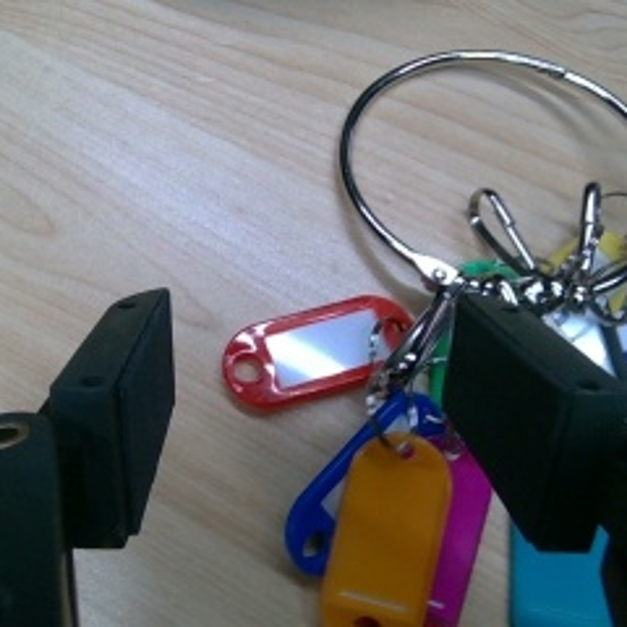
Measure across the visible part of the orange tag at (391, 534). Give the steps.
True size: about 2.1 cm
Endpoints: (339, 523), (441, 545)
Size in pixels = sqrt((441 - 339)^2 + (545 - 523)^2) = 104 px
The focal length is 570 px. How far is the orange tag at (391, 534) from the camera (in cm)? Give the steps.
Depth = focal length * true size / size in pixels = 570 * 2.1 / 104 = 11.5 cm
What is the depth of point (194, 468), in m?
0.13
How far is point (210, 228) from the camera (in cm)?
15.1
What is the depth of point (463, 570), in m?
0.12
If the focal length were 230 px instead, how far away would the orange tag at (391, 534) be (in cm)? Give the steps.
Depth = focal length * true size / size in pixels = 230 * 2.1 / 104 = 4.6 cm
